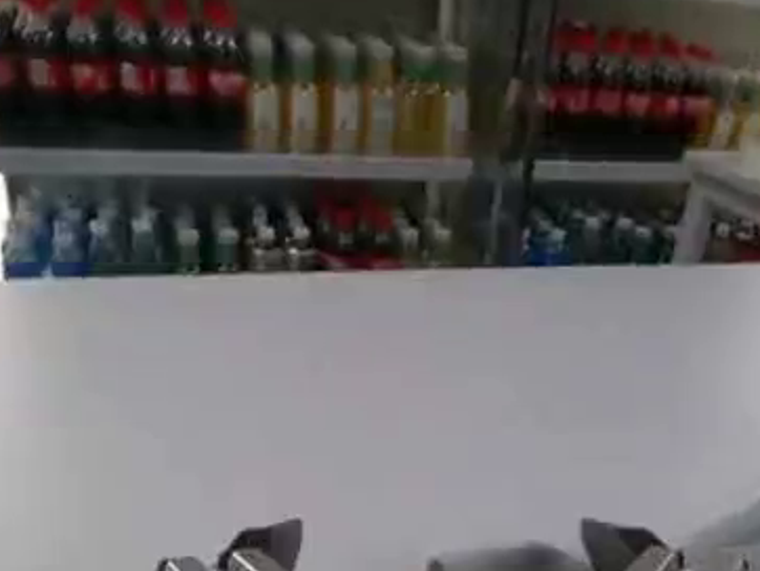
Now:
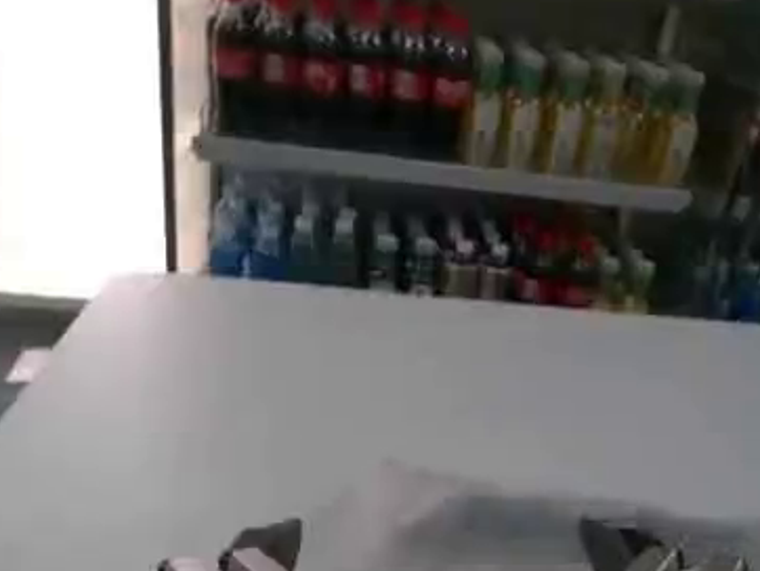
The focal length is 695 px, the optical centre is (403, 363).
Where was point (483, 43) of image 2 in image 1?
[253, 33]
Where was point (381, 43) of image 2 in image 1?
[147, 40]
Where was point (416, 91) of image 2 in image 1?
[190, 85]
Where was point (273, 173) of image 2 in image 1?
[64, 179]
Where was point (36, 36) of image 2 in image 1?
out of view
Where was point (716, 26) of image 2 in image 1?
[487, 3]
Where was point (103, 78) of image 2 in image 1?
out of view
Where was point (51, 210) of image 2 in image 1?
out of view
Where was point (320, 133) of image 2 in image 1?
[100, 134]
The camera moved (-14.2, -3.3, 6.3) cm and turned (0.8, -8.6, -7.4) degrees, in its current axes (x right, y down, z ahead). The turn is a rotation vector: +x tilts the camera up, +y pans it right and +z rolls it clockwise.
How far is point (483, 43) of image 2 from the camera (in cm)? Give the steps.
In image 1: (253, 33)
Lens distortion: small
Corrected for the turn = (253, 33) rotated by (-0.8, 8.6, 7.4) degrees = (402, 40)
Disparity in x = 402 - 483 = -81 px
Pixels from centre = 402 - 403 = -1 px
Depth = (focal length * move right - pixels from centre * move ahead) / disparity = (695 * (-14.2) - (-1) * 6.3) / (-81) = (-9869 - (-6.3)) / (-81) = -9862.7 / (-81) = 121.8 cm
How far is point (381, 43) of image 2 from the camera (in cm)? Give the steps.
In image 1: (147, 40)
Lens distortion: small
Corrected for the turn = (147, 40) rotated by (-0.8, 8.6, 7.4) degrees = (301, 41)
Disparity in x = 301 - 381 = -80 px
Pixels from centre = 301 - 403 = -102 px
Depth = (focal length * move right - pixels from centre * move ahead) / disparity = (695 * (-14.2) - (-102) * 6.3) / (-80) = (-9869 - (-642.6)) / (-80) = -9226.4 / (-80) = 115.3 cm
